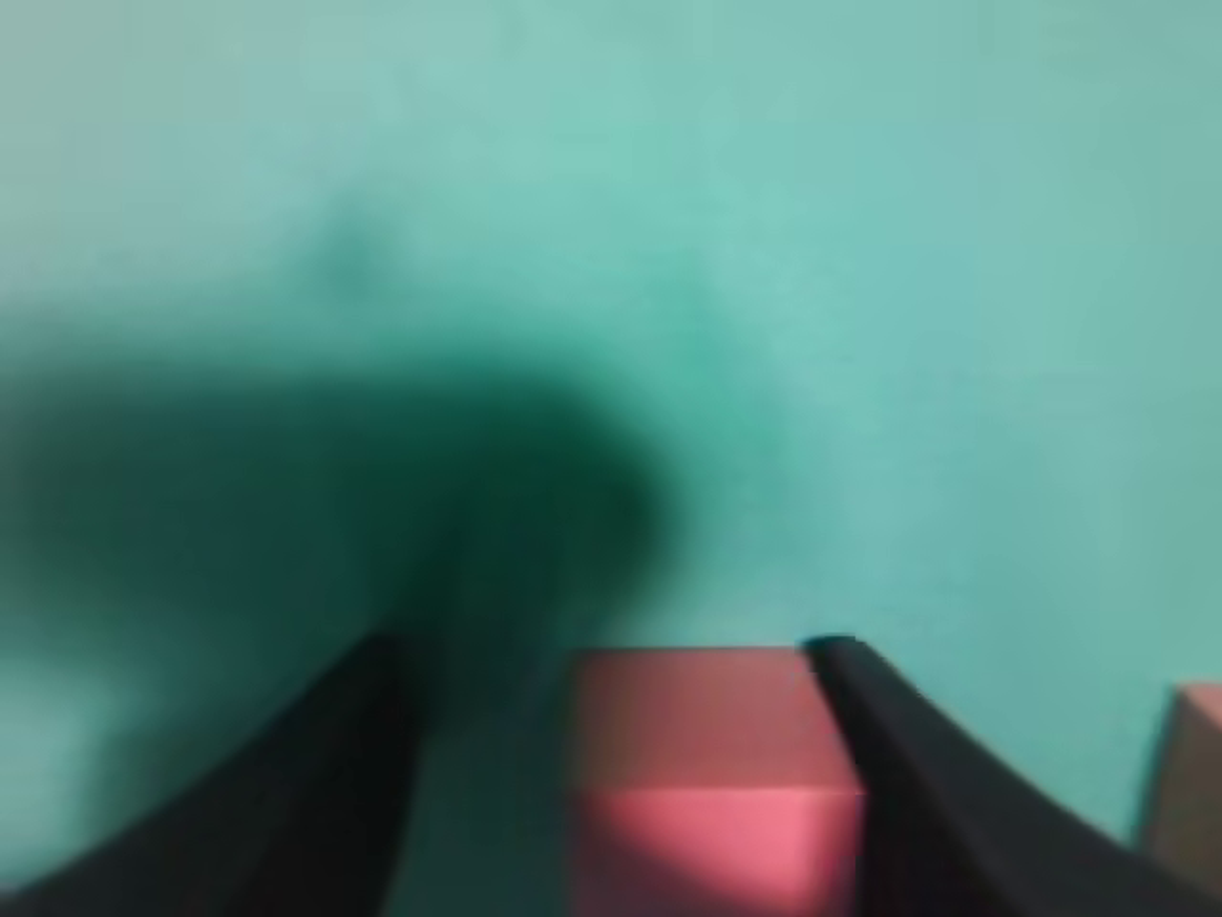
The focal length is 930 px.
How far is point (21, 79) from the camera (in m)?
0.102
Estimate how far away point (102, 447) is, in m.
0.114
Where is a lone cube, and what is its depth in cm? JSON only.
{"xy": [711, 774], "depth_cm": 9.7}
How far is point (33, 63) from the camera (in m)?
0.102
